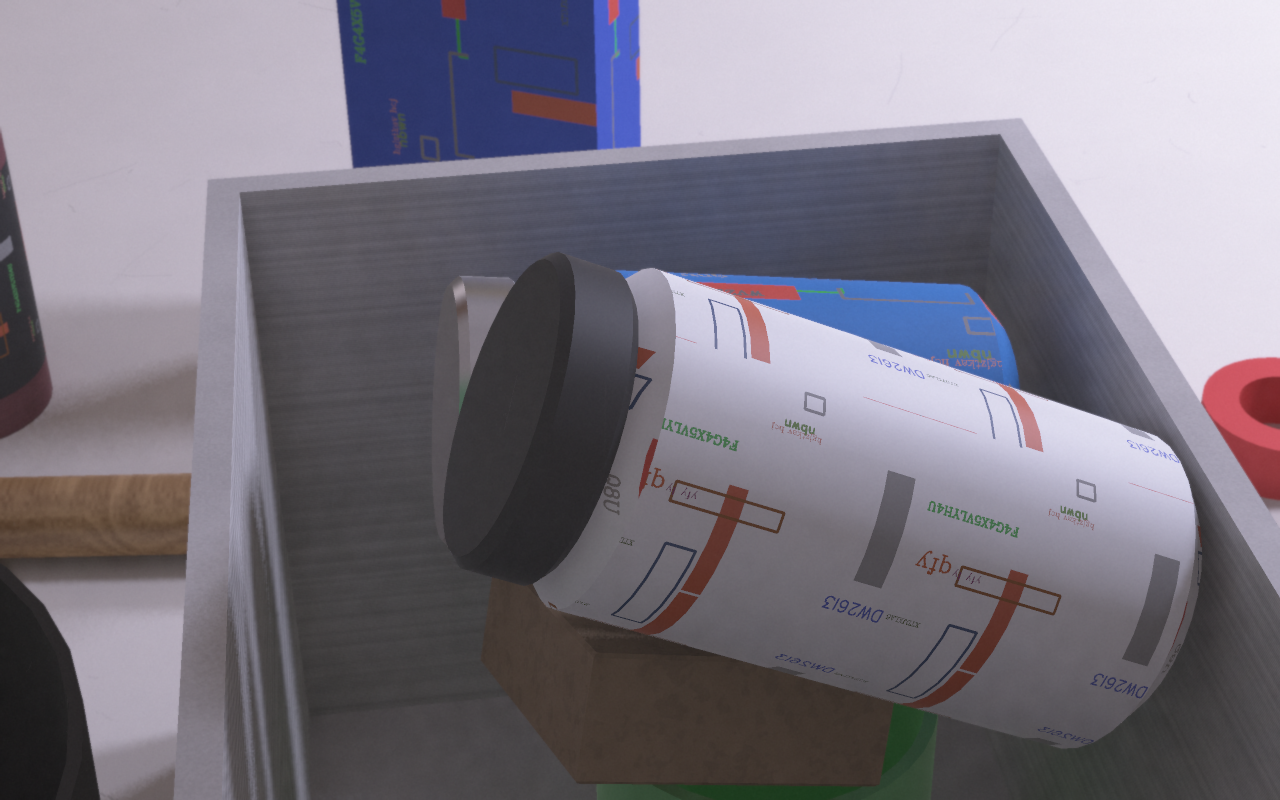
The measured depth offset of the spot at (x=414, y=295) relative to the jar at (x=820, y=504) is 0.154m.
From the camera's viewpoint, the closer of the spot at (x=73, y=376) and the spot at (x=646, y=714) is the spot at (x=646, y=714).
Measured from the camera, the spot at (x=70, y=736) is 0.433m away.
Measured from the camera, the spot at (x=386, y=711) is 0.602m away.
